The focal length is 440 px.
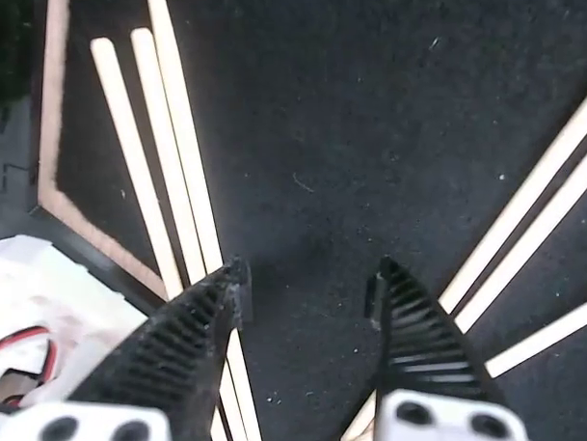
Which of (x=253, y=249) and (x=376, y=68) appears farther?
(x=253, y=249)

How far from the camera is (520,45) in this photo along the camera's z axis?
4.74 inches

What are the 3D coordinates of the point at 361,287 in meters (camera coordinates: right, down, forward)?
(0.024, 0.024, 0.156)

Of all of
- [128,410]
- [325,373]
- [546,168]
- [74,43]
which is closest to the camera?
[128,410]

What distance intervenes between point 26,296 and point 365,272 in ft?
0.351

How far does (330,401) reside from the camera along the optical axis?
184mm

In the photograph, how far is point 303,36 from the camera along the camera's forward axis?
0.380 feet

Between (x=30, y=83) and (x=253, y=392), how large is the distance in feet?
0.444

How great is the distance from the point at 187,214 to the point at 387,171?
6.5 cm

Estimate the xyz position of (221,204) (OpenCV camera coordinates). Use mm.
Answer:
(-23, -5, 138)

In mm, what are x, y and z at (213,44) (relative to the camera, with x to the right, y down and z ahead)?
(-21, -47, 116)

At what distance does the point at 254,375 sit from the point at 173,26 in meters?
0.129

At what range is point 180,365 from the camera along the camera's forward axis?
3.58 inches

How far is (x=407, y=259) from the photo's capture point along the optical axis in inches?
5.96

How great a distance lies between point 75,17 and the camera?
111mm

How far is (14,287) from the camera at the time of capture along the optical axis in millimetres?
127

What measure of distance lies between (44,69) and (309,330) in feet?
0.394

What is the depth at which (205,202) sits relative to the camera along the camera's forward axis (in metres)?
0.138

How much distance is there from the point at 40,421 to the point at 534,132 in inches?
5.56

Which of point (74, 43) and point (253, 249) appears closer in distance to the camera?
point (74, 43)

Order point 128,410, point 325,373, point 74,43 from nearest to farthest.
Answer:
point 128,410, point 74,43, point 325,373

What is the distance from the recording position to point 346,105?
0.411 ft

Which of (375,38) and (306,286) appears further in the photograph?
(306,286)
